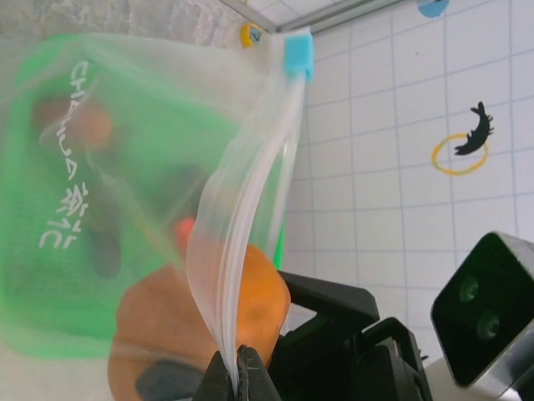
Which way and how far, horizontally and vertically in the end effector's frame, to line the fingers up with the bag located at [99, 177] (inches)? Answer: left: 5.3 inches, down: 2.3 inches
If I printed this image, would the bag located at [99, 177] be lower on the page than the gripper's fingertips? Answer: no
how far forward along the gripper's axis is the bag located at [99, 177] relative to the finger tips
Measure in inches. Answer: 12.1 inches
